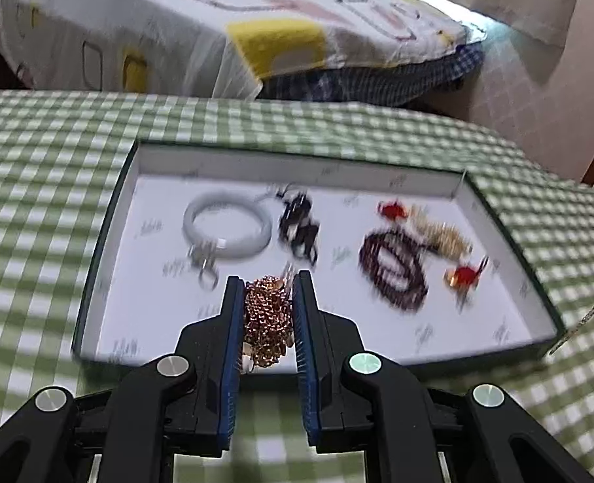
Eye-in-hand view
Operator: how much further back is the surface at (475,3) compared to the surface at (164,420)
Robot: The surface at (475,3) is farther by 49.3 in.
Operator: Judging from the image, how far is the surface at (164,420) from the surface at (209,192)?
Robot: ~10.8 in
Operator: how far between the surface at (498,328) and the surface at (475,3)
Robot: It comes to 61.5 in.
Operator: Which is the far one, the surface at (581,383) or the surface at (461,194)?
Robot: The surface at (461,194).
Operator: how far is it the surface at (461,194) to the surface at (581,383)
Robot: Just about 9.1 in.
